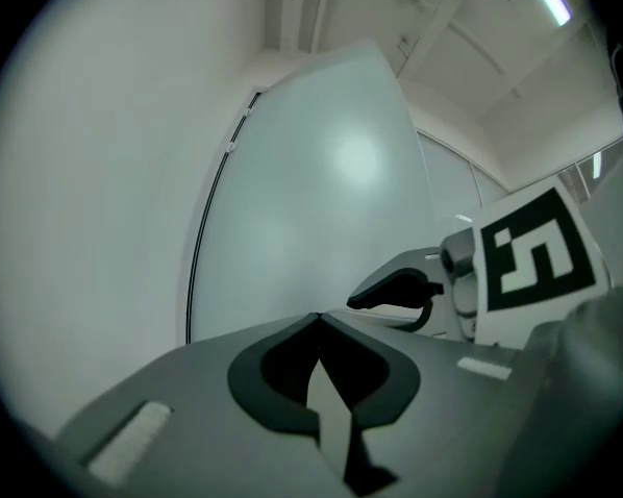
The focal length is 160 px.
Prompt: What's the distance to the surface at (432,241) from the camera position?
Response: 83.7 centimetres.

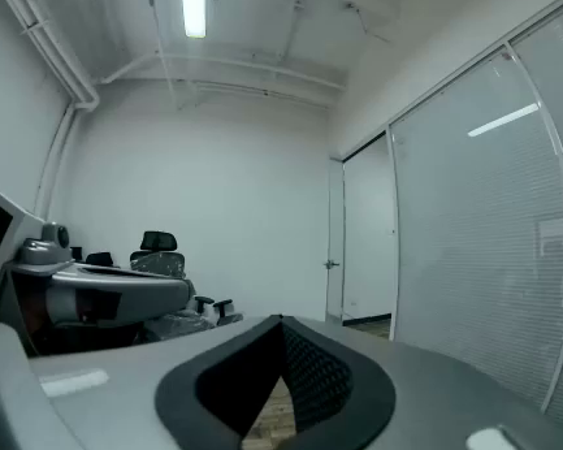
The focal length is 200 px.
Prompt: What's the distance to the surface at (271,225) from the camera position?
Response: 239.3 centimetres.

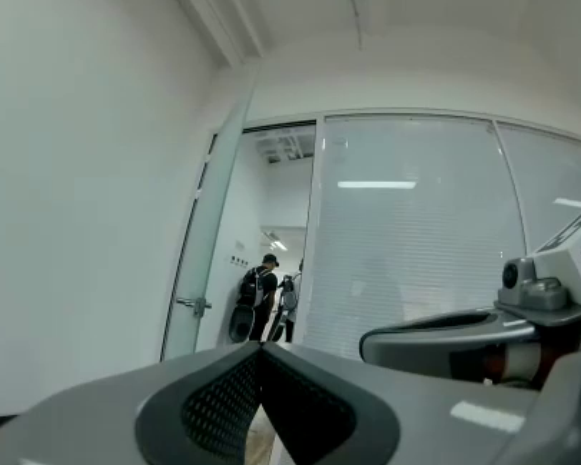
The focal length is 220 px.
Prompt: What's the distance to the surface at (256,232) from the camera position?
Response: 129.7 centimetres.

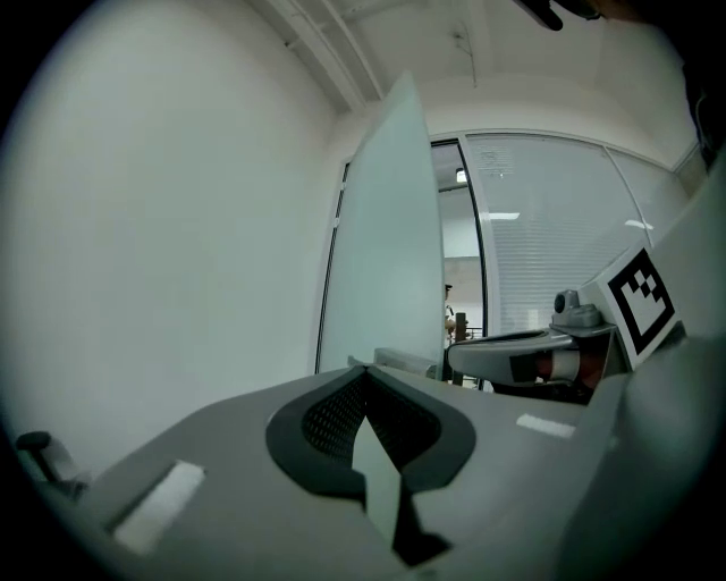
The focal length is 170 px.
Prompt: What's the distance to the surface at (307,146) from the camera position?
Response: 110.5 centimetres.

